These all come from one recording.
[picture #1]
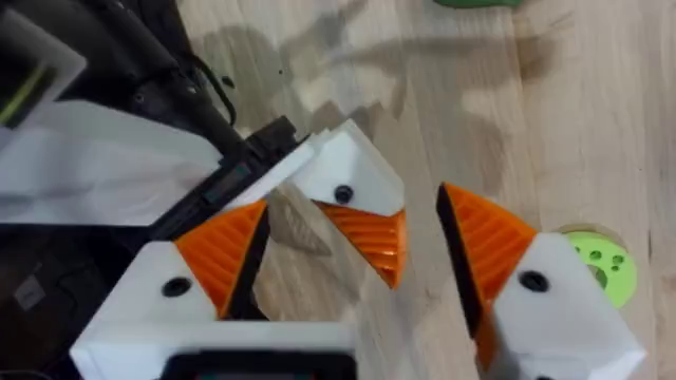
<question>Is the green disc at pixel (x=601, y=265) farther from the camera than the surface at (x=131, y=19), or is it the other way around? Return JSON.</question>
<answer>{"result": "green disc at pixel (x=601, y=265)"}</answer>
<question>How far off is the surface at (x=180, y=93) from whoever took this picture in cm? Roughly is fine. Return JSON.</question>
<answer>{"result_cm": 21}</answer>
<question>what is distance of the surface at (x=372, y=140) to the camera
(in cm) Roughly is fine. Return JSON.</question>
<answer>{"result_cm": 37}</answer>
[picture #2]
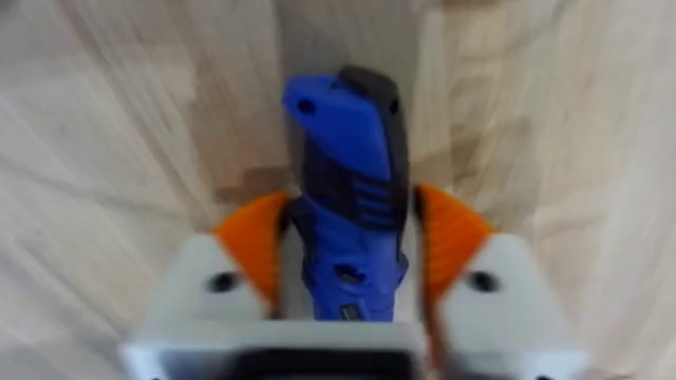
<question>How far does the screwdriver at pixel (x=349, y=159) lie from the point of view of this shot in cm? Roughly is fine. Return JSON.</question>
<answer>{"result_cm": 18}</answer>
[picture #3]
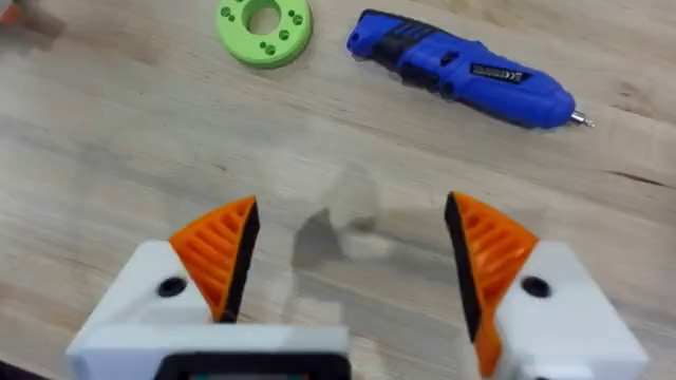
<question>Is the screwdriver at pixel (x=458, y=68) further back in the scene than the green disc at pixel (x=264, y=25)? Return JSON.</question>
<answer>{"result": false}</answer>
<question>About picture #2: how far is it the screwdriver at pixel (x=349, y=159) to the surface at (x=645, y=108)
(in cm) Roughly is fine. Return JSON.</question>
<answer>{"result_cm": 15}</answer>
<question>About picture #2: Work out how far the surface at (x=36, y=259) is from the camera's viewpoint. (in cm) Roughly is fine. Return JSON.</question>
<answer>{"result_cm": 21}</answer>
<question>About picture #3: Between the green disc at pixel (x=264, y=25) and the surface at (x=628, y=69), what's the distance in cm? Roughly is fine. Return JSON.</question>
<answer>{"result_cm": 35}</answer>
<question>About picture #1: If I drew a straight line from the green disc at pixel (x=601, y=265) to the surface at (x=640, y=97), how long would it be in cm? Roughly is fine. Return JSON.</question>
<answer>{"result_cm": 15}</answer>
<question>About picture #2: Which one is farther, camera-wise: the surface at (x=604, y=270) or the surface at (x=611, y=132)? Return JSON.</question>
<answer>{"result": "surface at (x=604, y=270)"}</answer>
